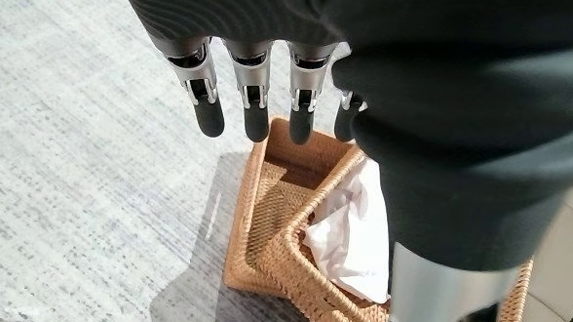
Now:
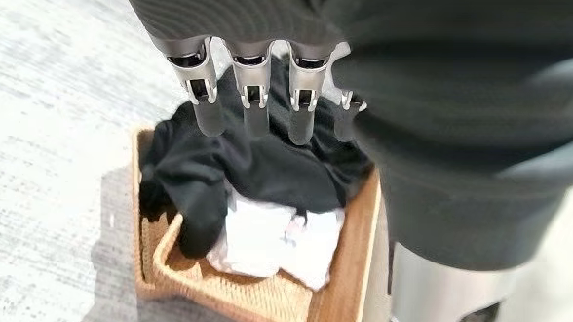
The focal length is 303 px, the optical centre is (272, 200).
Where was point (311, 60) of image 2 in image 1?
on the gripper
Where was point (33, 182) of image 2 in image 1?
[162, 143]
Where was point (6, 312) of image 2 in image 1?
[104, 253]
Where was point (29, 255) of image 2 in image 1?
[141, 206]
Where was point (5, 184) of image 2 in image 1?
[139, 138]
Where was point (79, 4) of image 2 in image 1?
hidden
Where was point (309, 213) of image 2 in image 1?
hidden
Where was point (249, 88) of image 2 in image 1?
on the gripper
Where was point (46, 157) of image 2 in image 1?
[179, 124]
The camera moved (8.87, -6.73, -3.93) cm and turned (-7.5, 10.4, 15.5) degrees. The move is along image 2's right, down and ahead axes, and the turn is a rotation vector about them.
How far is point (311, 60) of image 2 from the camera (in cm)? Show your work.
Same point in image 1: it moves with the camera, so can't triangulate
Estimated depth ≈ 13.5 cm
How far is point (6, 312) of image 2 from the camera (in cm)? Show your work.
Same point in image 1: (104, 253)
Lens distortion: small
Corrected for the turn = (104, 253) rotated by (7.5, -10.4, -15.5) degrees = (48, 272)
Shift in x = 48 − 6 = 42 px
Pixels from centre = 48 − 272 = -224 px
Depth = (focal length × move right − pixels from centre × move ahead) ÷ shift = (303 × 8.87 − (-224) × (-3.93)) ÷ 42 = (2687.61 − 880.32) ÷ 42 = 1807.29 ÷ 42 = 43.0 cm
